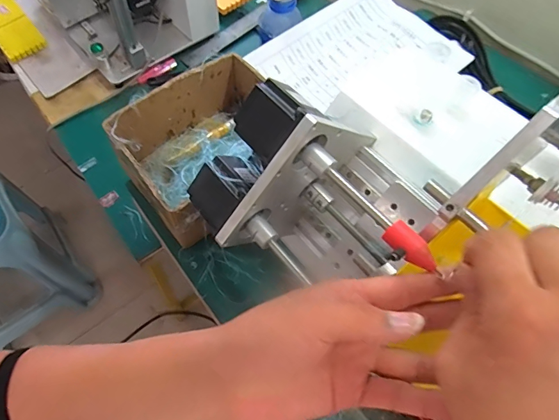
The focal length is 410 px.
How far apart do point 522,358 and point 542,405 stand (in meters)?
0.022

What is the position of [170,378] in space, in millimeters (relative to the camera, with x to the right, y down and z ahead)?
(-74, 112, 268)

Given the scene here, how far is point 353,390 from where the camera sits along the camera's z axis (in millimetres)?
289

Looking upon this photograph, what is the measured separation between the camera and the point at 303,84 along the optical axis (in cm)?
61.8

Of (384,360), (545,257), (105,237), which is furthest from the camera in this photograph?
(105,237)

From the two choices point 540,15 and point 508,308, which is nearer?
point 508,308

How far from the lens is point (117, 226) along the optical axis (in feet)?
1.959

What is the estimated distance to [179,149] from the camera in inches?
19.91

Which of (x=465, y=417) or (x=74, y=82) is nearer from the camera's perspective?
(x=465, y=417)

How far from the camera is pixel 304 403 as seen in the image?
0.898ft

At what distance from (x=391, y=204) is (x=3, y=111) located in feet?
5.625

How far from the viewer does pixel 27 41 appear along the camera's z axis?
0.779 m

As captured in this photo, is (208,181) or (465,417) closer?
(465,417)

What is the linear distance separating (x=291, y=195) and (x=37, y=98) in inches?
23.48

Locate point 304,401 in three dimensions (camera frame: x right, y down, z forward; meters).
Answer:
(0.015, 0.124, 0.273)

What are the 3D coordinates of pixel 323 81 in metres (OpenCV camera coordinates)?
(0.061, -0.191, 0.627)

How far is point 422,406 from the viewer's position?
27.9 cm

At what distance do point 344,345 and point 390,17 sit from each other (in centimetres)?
54.7

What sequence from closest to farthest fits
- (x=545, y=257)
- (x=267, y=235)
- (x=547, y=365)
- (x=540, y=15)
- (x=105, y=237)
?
(x=547, y=365)
(x=545, y=257)
(x=267, y=235)
(x=540, y=15)
(x=105, y=237)

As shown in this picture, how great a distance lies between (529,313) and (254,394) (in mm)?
158

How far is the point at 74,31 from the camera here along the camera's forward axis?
0.781 metres

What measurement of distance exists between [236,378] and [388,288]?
11.9cm

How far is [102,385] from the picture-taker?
0.921 feet
